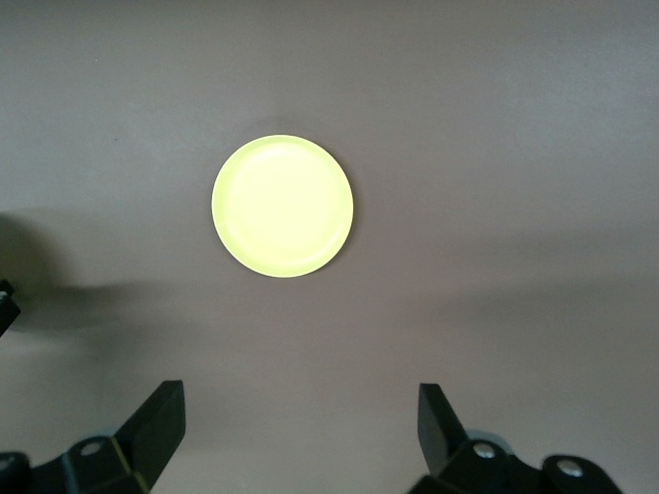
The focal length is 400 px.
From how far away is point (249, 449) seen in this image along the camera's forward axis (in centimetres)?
61.0

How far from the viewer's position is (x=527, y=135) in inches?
19.79

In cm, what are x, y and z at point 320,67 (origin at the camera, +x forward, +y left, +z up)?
(50.4, 1.4, 23.0)

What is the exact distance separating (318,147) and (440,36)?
0.202 meters

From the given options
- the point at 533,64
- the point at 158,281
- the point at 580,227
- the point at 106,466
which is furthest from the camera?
the point at 158,281

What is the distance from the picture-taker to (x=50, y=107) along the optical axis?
0.534 m

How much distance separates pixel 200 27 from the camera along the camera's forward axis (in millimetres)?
504

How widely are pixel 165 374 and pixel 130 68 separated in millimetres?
433

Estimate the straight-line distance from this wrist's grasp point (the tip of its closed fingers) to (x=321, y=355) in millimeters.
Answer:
422

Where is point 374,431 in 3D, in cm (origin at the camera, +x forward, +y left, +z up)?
(59.1, -6.3, -27.3)

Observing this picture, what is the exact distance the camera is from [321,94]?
510 mm

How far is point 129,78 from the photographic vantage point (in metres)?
0.521

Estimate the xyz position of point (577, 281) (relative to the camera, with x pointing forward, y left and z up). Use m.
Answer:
(0.532, -0.330, -0.044)

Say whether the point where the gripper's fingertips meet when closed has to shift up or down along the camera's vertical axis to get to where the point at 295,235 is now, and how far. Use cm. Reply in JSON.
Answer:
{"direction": "up", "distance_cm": 7.8}

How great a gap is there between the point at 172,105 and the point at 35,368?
45.6 centimetres

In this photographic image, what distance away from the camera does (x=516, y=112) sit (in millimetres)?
499

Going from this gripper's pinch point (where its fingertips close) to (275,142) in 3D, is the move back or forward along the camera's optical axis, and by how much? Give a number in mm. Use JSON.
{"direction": "forward", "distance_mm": 351}

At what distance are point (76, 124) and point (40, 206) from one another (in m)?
0.130

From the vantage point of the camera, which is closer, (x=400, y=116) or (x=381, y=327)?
(x=400, y=116)

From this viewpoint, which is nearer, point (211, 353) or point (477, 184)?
point (477, 184)

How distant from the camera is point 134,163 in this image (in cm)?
54.1

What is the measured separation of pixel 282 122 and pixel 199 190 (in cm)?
14.6

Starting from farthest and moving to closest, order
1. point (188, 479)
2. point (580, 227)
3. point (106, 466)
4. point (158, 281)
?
point (188, 479), point (158, 281), point (580, 227), point (106, 466)

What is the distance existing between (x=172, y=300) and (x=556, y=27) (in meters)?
0.616

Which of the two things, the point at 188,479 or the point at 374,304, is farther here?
the point at 188,479

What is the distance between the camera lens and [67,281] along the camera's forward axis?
1.896ft

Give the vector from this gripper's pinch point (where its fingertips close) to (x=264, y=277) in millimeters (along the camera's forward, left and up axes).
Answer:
(396, 85, 19)
